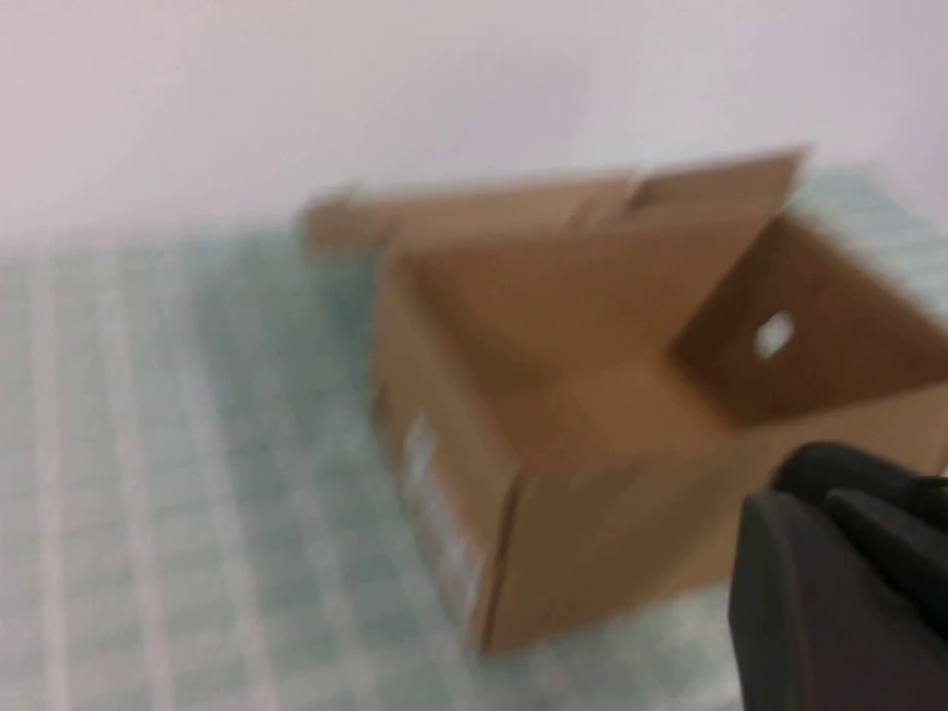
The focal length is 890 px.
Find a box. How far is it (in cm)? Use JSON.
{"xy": [593, 502], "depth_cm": 42.9}
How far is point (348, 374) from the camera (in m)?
0.644
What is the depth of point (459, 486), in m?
0.476
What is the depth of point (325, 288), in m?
0.726
